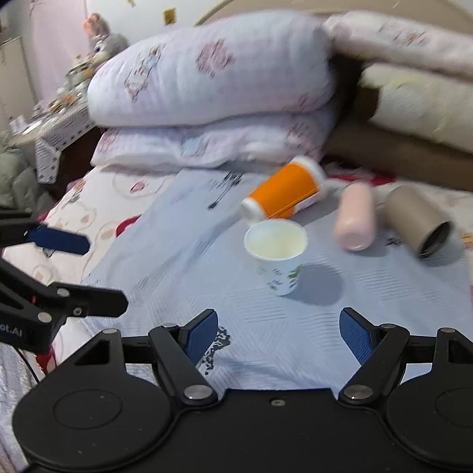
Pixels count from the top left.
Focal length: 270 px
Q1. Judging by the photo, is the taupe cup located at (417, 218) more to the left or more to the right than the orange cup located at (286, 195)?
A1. right

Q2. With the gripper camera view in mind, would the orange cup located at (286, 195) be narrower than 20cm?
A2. Yes.

